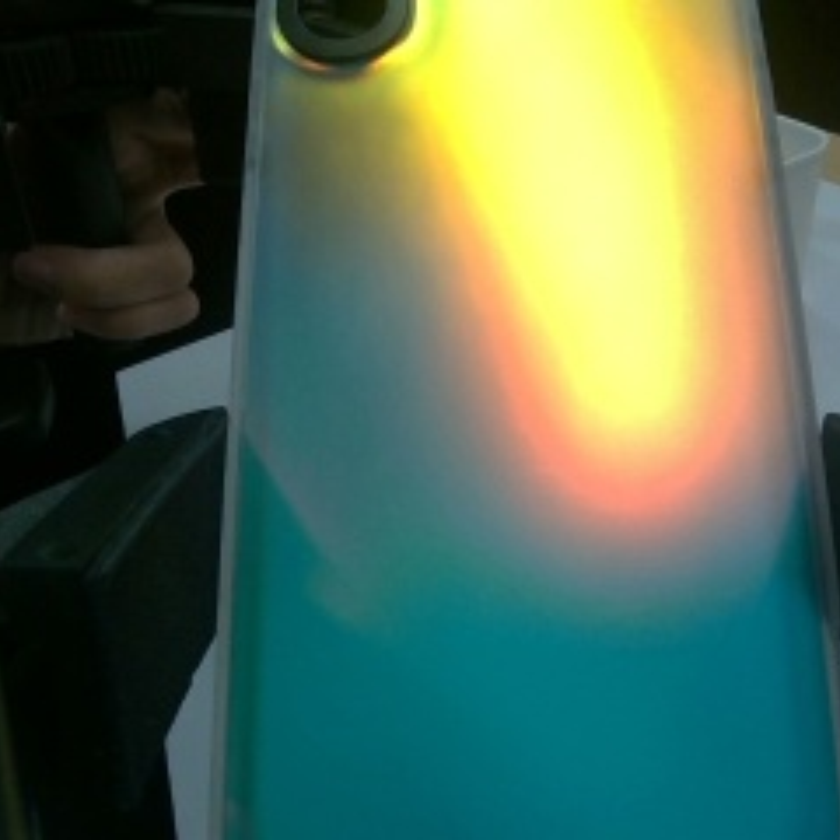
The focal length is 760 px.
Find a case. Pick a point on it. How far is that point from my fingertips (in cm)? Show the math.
Where the fingertips would meet: at (510, 463), depth ≈ 11.2 cm
Case: at (533, 435), depth ≈ 8.0 cm
Ahead = object depth − fingertip depth = 8.0 − 11.2 = -3.2 cm
Right of the fingertips ≈ 0.0 cm
Down from the fingertips ≈ -0.5 cm
Straight-line distance = √(ahead² + right² + down²) = √((-3.2)² + 0.0² + (-0.5)²) = 3.2 cm
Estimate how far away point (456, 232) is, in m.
0.086
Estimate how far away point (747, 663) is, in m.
0.076
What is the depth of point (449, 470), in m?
0.080
